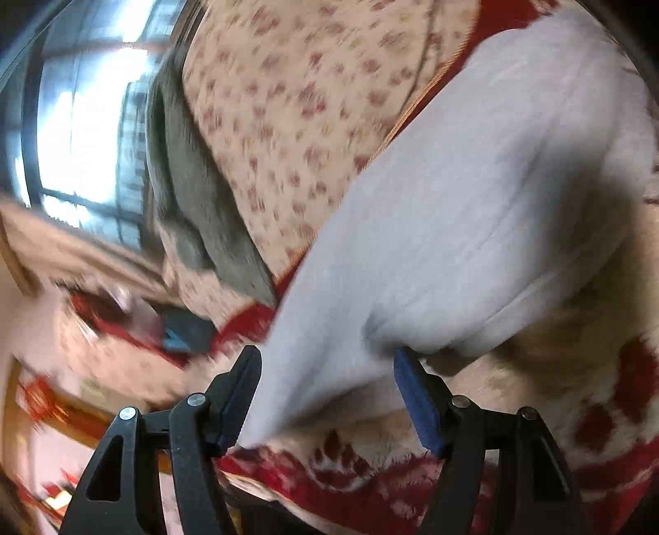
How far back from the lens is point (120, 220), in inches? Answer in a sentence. Point (120, 220) has a depth from the camera of 41.4 inches.
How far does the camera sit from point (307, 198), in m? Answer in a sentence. From where the picture was taken, point (307, 198) is about 0.470 metres away.
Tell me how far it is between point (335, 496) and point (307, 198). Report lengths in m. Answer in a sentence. The real-world distance between point (335, 496) and point (307, 198) is approximately 0.476 metres.
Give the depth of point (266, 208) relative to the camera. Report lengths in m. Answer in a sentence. Measured from the camera, point (266, 208) is 0.530 metres away.
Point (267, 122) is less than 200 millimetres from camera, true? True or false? false
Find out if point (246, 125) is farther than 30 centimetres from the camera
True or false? true
